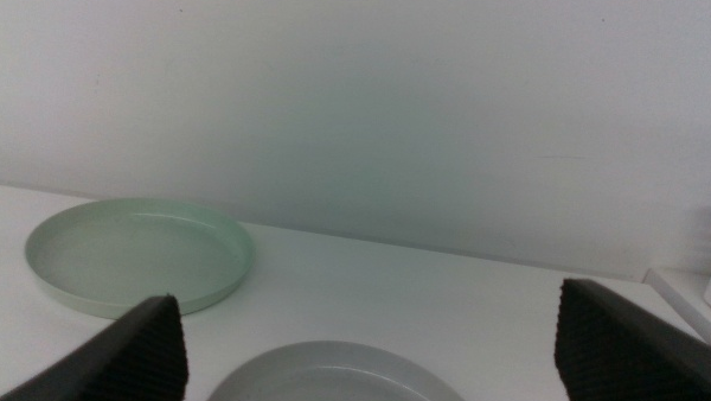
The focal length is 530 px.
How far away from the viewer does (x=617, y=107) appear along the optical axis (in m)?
0.607

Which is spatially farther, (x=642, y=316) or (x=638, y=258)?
(x=638, y=258)

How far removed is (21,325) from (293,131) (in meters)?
0.342

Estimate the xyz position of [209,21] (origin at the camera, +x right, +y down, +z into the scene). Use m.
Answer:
(-0.156, -0.190, 0.570)

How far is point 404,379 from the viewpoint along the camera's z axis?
40.4 cm

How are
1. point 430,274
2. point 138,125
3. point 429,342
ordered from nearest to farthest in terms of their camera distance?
point 429,342 → point 430,274 → point 138,125

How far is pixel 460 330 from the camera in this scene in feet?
1.588

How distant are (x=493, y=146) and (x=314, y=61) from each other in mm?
229

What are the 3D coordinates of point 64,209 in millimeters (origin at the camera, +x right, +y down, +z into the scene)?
(-290, 9, 532)

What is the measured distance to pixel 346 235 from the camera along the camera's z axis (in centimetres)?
68.0

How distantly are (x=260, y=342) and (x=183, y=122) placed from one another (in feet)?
1.025

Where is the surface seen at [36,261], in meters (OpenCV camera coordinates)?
(-0.267, 0.051, 0.445)

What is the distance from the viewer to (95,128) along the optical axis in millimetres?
613

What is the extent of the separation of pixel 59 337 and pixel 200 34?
0.344 m

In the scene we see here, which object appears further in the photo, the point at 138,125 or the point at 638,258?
the point at 638,258

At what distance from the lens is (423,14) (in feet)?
1.860

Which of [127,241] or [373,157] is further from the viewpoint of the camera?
[373,157]

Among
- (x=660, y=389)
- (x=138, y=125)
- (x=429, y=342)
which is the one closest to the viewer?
(x=660, y=389)

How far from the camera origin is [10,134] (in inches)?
23.87

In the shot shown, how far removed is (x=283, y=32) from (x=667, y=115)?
0.438 meters

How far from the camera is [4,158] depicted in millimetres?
617

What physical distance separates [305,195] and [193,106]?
16.6 centimetres

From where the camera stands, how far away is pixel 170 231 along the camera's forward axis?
543 mm
